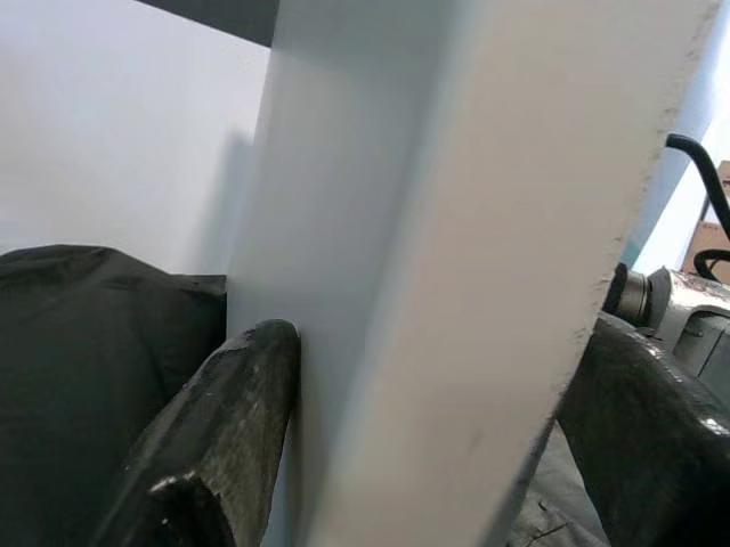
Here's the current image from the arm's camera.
Prompt: What's the distance to the spot at pixel (x=552, y=26) from the camera position?
Response: 0.057 m

Prompt: how far away is the white panel seen at (x=456, y=228) from the camera in this shot
Answer "None" if you can't see it.
Response: 0.062 m

Prompt: Need depth of the spot at pixel (x=607, y=527) from the camera.
Response: 0.071 m

